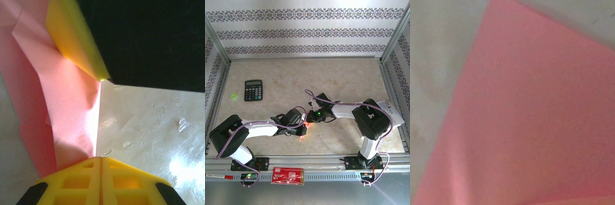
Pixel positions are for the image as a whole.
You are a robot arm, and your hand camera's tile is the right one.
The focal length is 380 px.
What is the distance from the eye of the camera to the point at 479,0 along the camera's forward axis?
8.5 centimetres

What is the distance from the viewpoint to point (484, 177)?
8.6 centimetres

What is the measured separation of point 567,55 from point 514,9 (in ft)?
0.051

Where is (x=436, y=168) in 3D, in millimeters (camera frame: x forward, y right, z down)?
(95, -19, 17)

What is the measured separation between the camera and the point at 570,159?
7.5 cm

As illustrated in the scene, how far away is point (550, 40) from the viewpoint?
77mm

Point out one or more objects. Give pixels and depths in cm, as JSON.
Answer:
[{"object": "paper", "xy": [588, 157], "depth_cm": 7.3}]

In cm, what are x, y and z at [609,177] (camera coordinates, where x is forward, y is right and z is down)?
(7.1, 1.8, 1.4)

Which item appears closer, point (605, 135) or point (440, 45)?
point (605, 135)

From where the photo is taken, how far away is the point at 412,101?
99 mm

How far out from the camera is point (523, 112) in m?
0.080

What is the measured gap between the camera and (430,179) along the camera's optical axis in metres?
0.097

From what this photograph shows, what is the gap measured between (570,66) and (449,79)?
3.1 centimetres

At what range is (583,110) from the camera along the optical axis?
73 mm
